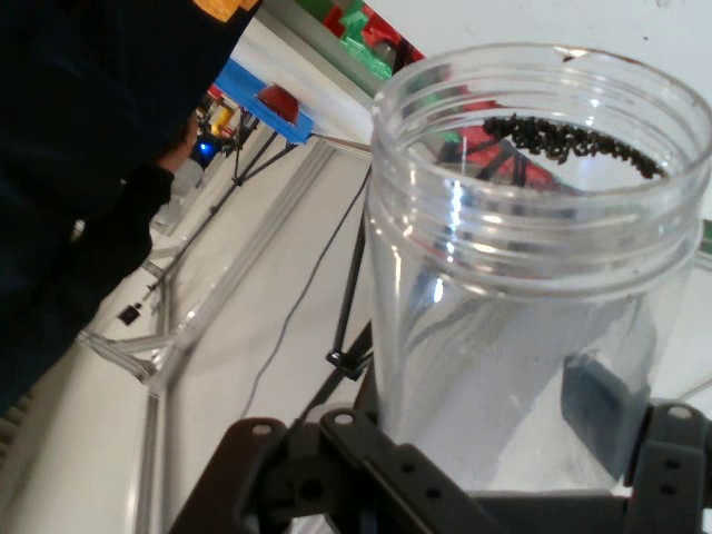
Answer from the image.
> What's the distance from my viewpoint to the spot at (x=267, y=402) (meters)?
2.120
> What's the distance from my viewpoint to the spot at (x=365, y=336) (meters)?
1.057
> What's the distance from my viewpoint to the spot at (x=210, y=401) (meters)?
2.607
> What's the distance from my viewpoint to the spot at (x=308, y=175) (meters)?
3.316
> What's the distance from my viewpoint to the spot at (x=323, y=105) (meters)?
1.749
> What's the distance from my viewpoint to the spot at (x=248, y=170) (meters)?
3.587
